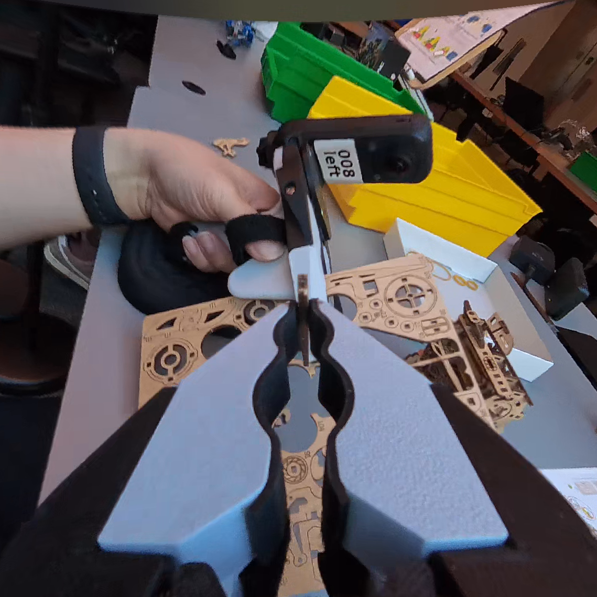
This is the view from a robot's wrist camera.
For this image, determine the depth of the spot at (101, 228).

34.6cm

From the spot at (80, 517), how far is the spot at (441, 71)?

126.1cm

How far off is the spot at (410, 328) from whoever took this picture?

23.4cm

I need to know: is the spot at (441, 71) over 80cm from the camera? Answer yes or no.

yes

